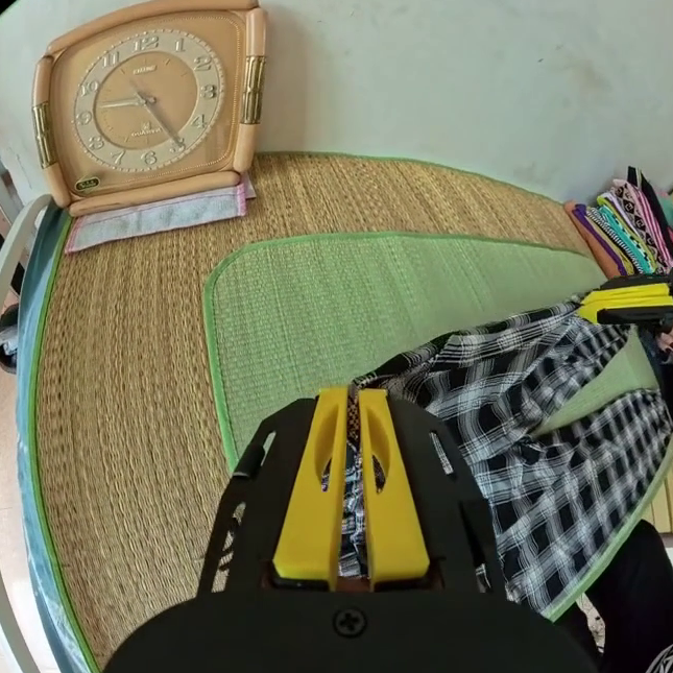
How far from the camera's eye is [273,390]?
349 mm

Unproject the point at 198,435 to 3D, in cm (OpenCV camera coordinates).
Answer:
(-16.4, 10.9, 30.7)

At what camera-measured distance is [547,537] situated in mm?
293

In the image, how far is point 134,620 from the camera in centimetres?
17.4

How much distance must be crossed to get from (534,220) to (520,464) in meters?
0.728

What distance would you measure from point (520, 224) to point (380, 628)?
0.882 metres

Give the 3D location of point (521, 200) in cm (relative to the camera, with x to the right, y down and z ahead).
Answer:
(54.9, -44.6, 75.9)

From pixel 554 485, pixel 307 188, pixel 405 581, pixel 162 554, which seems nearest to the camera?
pixel 405 581

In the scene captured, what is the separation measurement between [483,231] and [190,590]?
81.8 centimetres

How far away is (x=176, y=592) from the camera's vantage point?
20.9 centimetres

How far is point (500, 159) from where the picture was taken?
70.9 cm

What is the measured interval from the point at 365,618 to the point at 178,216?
550 mm

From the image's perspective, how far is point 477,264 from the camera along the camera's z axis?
1.772 ft

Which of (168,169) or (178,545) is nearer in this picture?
(178,545)

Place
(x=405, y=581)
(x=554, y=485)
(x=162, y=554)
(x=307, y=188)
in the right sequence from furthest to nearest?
(x=307, y=188) > (x=554, y=485) > (x=162, y=554) > (x=405, y=581)

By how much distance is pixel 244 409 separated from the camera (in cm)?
33.1

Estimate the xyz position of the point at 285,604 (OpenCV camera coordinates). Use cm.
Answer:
(-1.1, 5.1, 4.0)

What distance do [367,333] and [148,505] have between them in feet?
1.176

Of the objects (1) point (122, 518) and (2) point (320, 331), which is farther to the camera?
(2) point (320, 331)

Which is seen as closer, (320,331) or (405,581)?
(405,581)

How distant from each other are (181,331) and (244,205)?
239 millimetres

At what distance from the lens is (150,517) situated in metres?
0.247

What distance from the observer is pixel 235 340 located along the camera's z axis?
372 millimetres
